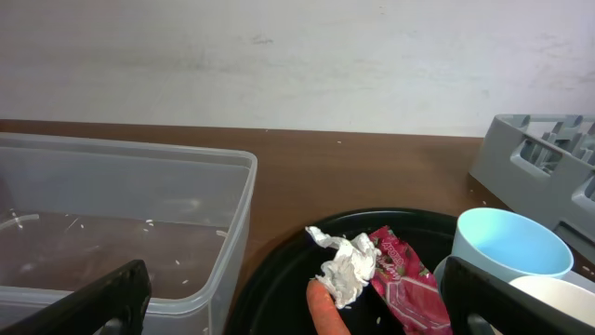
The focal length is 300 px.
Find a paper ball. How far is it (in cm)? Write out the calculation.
Position in the image: (346, 270)
Edges: (321, 270), (367, 237)
Size in the image = sqrt((367 - 321)^2 + (270 - 237)^2) = 57 px
Physical size: about 5.8 cm
Distance = focal length * physical size / size in the image = 300 * 5.8 / 57 = 30.5 cm
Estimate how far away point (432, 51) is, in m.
0.565
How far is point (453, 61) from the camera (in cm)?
57.5
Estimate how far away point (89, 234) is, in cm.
34.6
